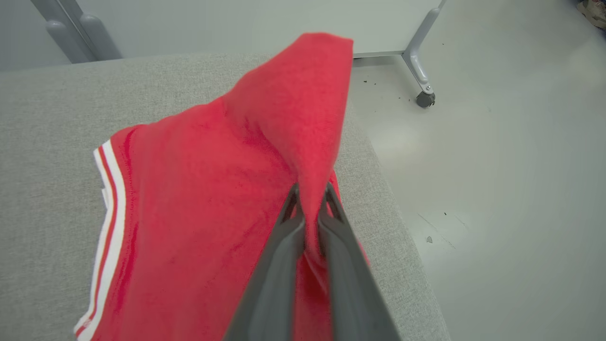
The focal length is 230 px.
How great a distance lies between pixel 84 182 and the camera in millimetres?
211

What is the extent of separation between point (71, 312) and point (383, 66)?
3.794 feet

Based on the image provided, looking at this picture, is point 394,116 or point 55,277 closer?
point 55,277

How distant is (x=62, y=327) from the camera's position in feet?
0.54

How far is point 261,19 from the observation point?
0.52 meters

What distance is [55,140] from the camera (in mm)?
221

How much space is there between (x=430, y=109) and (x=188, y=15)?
0.87 metres

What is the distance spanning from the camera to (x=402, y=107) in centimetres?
91.5

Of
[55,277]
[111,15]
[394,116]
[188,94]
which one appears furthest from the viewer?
[394,116]

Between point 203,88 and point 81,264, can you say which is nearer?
point 81,264

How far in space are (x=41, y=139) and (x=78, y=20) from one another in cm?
39.7

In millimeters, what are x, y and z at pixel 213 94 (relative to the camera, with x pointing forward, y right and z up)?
(286, -110, 93)

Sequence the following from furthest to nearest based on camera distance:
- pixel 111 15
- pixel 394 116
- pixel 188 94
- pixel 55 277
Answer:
1. pixel 394 116
2. pixel 111 15
3. pixel 188 94
4. pixel 55 277

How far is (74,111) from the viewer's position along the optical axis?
240mm

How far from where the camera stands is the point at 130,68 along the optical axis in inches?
11.22

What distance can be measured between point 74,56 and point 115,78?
374 mm

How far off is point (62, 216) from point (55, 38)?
0.50m

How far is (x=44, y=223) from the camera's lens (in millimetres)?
190

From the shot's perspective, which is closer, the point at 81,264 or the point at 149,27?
the point at 81,264

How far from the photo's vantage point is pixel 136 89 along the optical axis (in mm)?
269

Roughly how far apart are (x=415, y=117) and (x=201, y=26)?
30.34 inches

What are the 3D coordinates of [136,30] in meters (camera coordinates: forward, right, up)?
(0.477, -0.350, 0.296)

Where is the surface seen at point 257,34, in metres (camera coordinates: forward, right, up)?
(0.550, -0.106, 0.321)
